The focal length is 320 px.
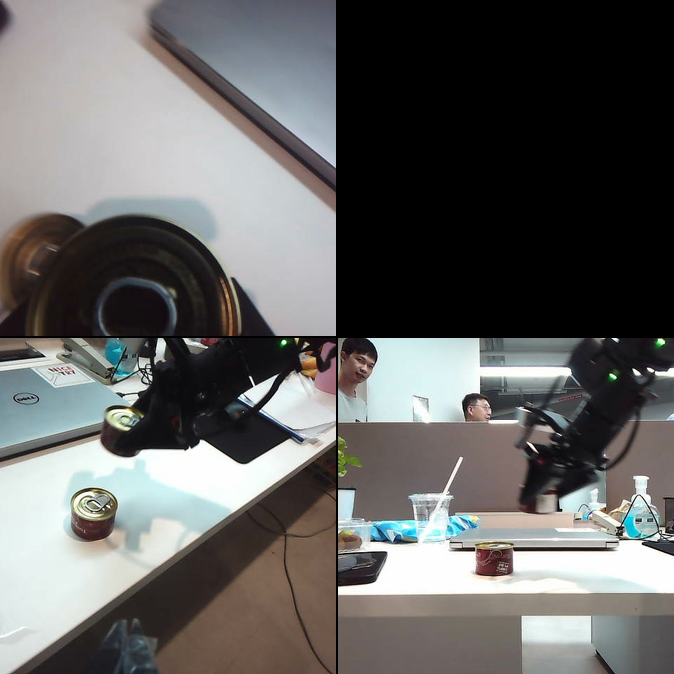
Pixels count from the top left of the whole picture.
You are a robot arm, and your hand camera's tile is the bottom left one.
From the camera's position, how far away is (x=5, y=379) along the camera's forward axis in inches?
22.09

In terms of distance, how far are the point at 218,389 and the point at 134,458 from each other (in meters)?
0.23

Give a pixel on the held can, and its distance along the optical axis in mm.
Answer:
(118, 425), 348 mm

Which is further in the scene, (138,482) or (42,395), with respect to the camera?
(42,395)

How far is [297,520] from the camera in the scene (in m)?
1.81

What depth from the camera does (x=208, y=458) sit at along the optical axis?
1.835 ft

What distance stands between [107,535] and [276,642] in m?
1.10

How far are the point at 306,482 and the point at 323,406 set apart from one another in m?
1.39

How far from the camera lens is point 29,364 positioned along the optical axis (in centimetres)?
64.5

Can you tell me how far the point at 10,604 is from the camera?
30.1 centimetres

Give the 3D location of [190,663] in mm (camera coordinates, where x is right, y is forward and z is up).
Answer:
(78, 1106, -544)

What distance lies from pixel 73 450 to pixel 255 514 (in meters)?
1.43

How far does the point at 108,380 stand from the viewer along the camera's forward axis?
0.69 m

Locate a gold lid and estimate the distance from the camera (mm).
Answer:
[94, 513], 359 mm

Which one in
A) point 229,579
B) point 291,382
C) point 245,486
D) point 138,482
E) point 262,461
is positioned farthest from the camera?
point 229,579

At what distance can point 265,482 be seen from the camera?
54.4 cm

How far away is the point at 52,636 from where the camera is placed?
28.9 cm

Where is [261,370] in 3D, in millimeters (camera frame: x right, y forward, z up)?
(90, 310, 130)

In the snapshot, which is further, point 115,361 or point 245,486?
point 115,361
